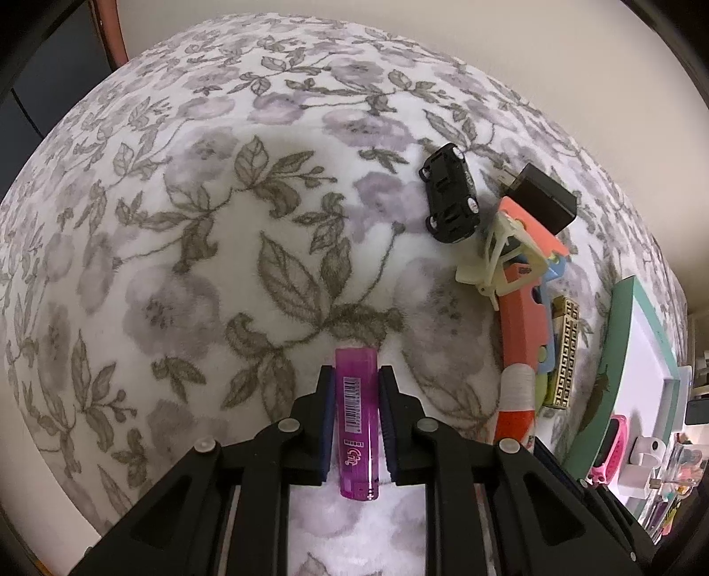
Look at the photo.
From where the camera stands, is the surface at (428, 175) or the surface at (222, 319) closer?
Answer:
The surface at (222, 319).
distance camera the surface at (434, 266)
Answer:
6.3 inches.
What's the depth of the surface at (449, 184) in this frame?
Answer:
6.0 inches.
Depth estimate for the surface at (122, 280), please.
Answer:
5.2 inches.
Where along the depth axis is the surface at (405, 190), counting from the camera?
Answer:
6.8 inches.
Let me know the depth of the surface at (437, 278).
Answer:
6.3 inches.
